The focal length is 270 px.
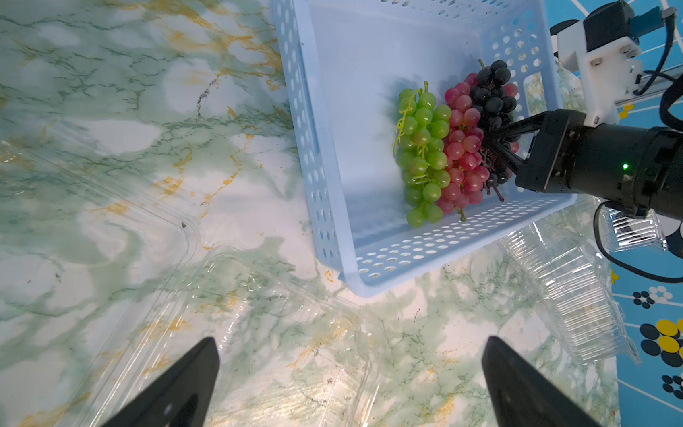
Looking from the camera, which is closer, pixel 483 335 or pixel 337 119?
pixel 337 119

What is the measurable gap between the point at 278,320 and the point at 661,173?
0.300 m

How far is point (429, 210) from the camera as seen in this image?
0.283 meters

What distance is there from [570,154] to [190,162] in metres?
0.311

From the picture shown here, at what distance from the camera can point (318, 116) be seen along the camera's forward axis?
0.172 m

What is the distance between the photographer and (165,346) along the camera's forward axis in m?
0.196

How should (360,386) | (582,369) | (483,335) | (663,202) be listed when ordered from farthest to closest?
(582,369) → (483,335) → (360,386) → (663,202)

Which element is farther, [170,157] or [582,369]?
[582,369]

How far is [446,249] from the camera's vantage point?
229 millimetres

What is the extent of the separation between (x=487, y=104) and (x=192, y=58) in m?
0.308

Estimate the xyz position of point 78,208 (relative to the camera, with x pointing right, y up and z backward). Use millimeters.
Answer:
(-167, 4, -175)

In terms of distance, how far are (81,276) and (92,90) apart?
0.114m

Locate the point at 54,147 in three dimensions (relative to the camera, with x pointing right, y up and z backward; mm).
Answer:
(-179, 39, -170)

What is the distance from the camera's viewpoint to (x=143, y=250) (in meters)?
0.190

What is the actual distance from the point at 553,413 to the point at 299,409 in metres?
0.226

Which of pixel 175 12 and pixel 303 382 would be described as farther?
pixel 303 382

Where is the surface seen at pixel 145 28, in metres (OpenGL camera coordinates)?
(-0.143, 0.127, -0.193)

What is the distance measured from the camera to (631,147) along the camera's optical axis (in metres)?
0.196

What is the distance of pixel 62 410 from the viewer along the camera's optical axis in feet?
0.560

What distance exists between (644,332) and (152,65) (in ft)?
3.055

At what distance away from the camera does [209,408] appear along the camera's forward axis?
208mm

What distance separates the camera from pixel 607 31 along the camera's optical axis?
21.1 cm

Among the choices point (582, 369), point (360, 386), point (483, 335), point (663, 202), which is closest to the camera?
point (663, 202)
